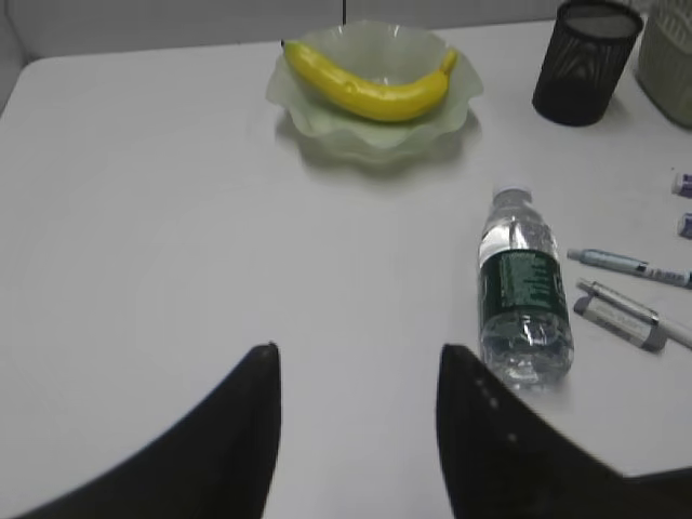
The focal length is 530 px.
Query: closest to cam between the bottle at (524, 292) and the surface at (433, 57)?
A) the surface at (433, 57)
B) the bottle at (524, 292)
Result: B
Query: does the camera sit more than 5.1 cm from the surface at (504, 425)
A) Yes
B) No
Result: A
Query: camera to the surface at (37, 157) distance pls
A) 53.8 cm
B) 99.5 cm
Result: A
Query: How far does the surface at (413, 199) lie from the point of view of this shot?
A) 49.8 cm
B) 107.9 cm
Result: A
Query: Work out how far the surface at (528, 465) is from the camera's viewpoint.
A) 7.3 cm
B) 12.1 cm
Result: A
